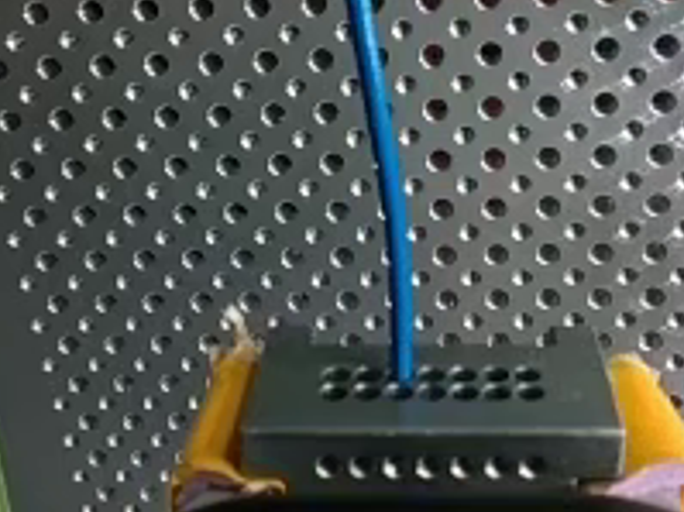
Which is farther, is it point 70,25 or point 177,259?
point 177,259

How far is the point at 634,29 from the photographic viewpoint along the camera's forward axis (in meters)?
0.348

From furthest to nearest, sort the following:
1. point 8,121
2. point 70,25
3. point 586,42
point 8,121 > point 70,25 > point 586,42

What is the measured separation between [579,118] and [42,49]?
19.5 centimetres

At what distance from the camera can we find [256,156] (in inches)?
15.38

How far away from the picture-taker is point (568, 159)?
37.3 cm

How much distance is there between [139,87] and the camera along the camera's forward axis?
38.9 centimetres

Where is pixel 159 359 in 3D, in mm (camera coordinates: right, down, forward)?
(-76, 43, 443)

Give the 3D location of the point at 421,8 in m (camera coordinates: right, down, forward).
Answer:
(0.027, -0.085, 0.354)

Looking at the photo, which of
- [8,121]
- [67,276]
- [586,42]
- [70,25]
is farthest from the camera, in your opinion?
[67,276]

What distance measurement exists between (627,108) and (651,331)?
0.095 metres

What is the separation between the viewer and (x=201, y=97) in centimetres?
38.2

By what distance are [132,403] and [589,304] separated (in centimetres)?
20.1

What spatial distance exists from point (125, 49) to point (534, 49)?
0.146 metres

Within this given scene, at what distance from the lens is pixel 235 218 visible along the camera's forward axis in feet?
1.334

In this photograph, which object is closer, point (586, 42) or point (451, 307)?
point (586, 42)

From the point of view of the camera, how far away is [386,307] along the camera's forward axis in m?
0.420

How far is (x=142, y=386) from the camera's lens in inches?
17.76

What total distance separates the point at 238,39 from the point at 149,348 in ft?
0.466

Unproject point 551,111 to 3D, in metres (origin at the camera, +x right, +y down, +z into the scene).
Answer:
(0.076, -0.052, 0.368)

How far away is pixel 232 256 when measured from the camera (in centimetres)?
41.3

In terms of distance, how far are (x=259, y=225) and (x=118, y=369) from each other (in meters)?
0.097

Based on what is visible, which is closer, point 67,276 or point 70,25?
point 70,25
